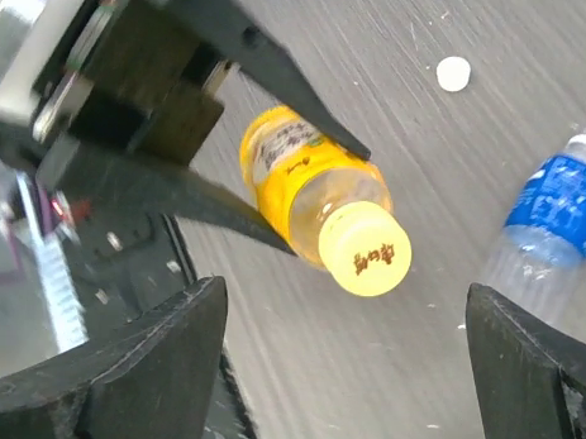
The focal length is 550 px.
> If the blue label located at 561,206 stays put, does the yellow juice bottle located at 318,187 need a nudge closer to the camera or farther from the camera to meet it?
Farther.
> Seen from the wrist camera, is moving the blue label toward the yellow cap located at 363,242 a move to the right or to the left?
Left.
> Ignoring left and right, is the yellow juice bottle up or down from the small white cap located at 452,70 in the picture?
Down.
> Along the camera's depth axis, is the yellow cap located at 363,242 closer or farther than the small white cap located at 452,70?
Closer.
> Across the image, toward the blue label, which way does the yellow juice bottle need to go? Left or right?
Right.
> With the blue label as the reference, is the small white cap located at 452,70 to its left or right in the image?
Left.
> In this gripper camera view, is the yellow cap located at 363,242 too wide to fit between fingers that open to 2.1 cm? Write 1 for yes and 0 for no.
1
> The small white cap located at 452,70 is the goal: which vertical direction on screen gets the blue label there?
Up.
